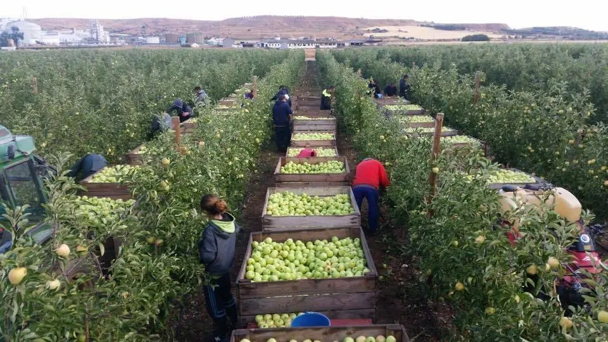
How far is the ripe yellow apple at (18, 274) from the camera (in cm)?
238.5
